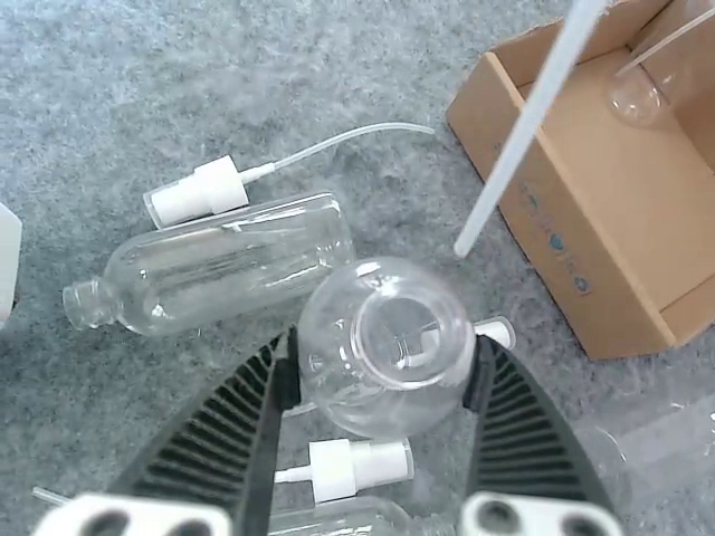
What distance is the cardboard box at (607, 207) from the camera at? Approx. 29.9 cm.
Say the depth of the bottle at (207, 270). Approx. 22.2 cm.
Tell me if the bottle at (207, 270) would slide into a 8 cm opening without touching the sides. Yes.
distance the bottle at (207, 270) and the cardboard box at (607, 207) Approx. 22.9 cm.
